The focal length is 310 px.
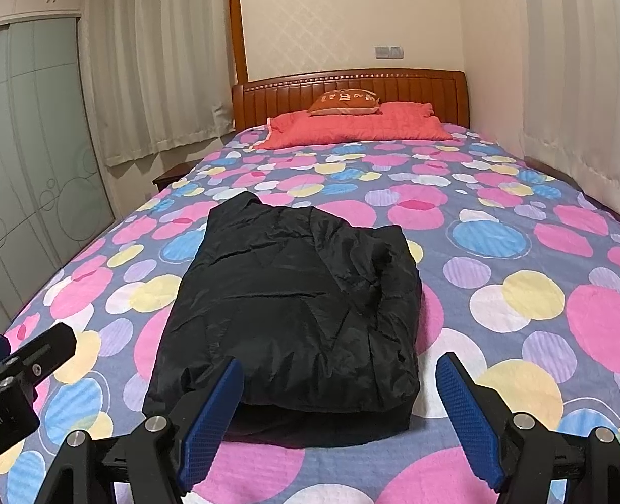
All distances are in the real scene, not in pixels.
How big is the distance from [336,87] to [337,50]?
0.260 m

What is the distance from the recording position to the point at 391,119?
137.4 centimetres

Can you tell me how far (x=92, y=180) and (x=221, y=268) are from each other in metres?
2.512

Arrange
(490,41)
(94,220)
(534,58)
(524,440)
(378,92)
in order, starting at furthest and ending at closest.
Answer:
(94,220) → (378,92) → (490,41) → (534,58) → (524,440)

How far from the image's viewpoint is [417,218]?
0.595 meters

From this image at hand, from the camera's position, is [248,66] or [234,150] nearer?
[234,150]

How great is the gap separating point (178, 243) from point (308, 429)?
0.518 metres

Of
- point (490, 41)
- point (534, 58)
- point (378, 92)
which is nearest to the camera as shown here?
point (534, 58)

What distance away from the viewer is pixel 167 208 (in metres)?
0.893

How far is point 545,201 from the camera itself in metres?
0.612

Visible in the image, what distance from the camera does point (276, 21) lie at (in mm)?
1559

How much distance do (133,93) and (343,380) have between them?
236.1 centimetres

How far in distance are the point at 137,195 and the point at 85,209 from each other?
47.8 cm

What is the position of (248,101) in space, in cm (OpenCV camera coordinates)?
(-40.3, -96.2, 178.3)

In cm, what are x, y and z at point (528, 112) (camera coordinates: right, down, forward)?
(72.3, -50.4, 78.3)

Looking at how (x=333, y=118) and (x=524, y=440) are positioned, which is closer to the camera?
(x=524, y=440)

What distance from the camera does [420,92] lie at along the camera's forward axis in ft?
5.262

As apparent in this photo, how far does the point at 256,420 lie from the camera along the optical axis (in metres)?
0.236

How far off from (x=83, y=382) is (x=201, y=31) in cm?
205.0

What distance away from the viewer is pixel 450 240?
0.507 m

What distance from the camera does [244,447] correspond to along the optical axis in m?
0.240

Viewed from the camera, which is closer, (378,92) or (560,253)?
(560,253)

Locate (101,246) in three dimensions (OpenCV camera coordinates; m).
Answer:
(-0.582, -0.028, 0.721)
